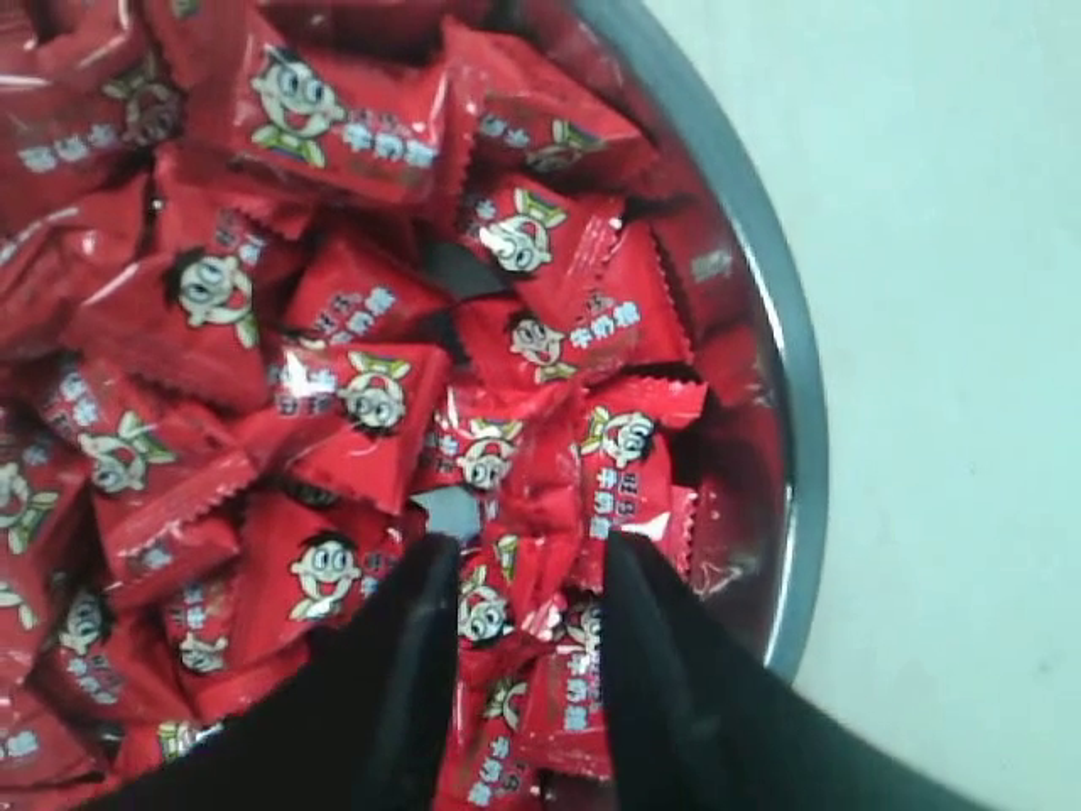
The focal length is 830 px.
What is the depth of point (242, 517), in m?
0.147
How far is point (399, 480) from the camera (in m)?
0.143
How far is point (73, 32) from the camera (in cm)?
12.7
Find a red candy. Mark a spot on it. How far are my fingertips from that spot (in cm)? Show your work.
Where the fingertips would meet: pixel (534, 590), depth ≈ 12.0 cm
Red candy: pixel (549, 240), depth ≈ 15.1 cm
Forward = object depth - fingertip depth = 15.1 - 12.0 = 3.1 cm
Right of the fingertips ≈ 0.3 cm
Down from the fingertips ≈ -5.5 cm
Distance = √(forward² + right² + down²) = √(3.1² + 0.3² + (-5.5)²) = 6.3 cm
